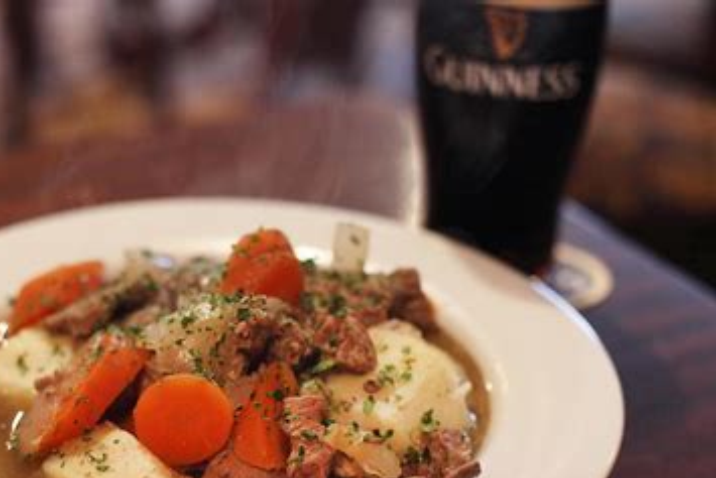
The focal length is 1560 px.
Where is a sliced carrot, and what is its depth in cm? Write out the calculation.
Position in the image: (81, 392)
Opposite edges: (21, 450), (132, 343)
Span in the image = sqrt((132 - 21)^2 + (450 - 343)^2) = 154 px
Real span ≈ 5.3 cm
Distance = focal length * real span / span in the image = 1560 * 5.3 / 154 = 53.7 cm
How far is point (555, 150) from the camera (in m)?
0.683
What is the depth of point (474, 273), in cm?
63.3
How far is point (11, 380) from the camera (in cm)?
57.3
